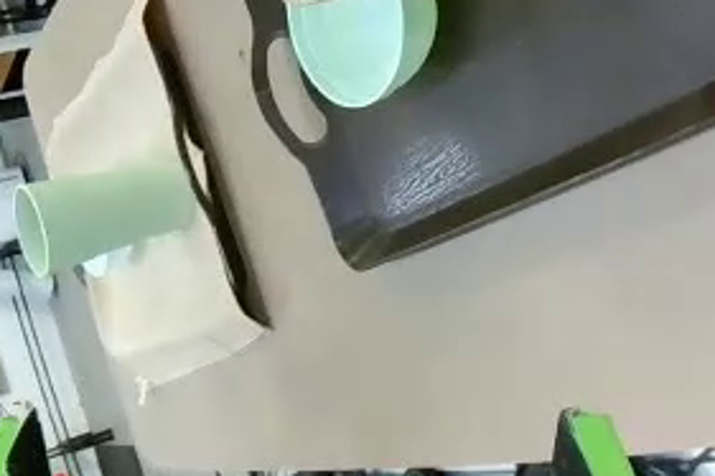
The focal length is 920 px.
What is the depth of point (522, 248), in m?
0.538
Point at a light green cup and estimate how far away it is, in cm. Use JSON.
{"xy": [77, 217], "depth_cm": 78.9}
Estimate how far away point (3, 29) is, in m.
3.370
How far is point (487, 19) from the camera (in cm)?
51.4
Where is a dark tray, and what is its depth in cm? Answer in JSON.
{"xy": [586, 57], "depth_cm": 46.2}
